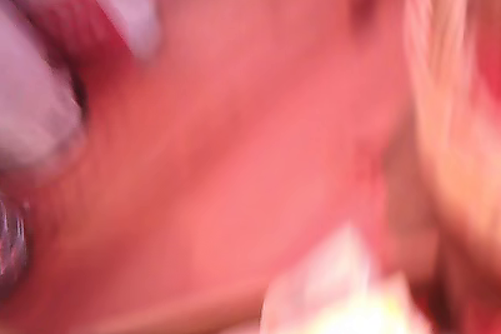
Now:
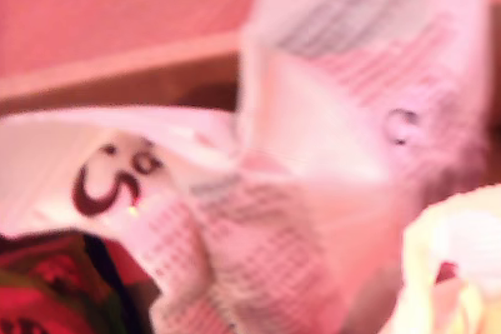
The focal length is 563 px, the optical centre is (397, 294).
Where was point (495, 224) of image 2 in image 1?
out of view
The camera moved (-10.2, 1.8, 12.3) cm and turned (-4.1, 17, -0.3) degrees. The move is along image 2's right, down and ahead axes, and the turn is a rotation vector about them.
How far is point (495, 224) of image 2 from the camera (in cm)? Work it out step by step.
Same point in image 1: out of view, so can't triangulate
Estimated depth ≈ 9.2 cm
